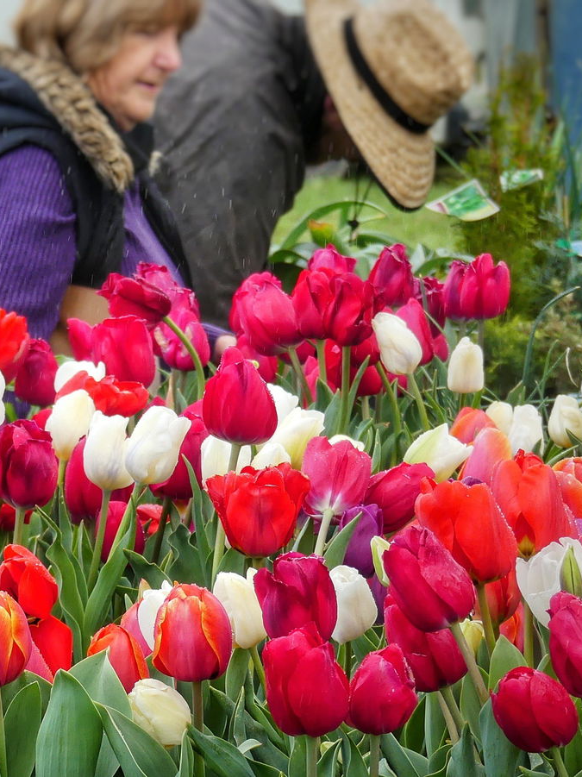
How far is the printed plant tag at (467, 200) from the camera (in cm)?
389.9
